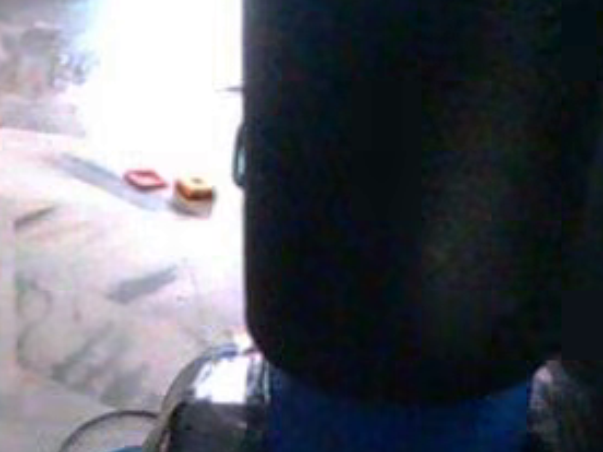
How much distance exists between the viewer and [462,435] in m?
0.064

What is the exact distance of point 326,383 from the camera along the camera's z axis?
2.48 inches

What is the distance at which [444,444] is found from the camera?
0.064 meters

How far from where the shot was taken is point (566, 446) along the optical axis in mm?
69
